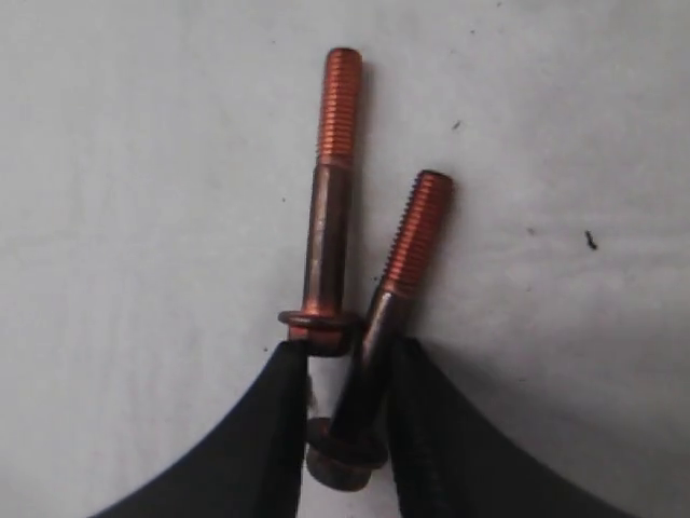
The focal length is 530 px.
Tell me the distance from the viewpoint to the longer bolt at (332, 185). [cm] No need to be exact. 12 centimetres.
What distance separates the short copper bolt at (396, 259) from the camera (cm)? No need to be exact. Roughly 12 centimetres.
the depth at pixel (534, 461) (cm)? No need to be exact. Depth: 7 centimetres.
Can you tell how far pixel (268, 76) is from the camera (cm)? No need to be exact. The depth is 14 centimetres.
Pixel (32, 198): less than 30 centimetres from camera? yes
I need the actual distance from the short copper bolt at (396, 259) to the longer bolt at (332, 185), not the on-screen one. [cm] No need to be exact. ~2 centimetres
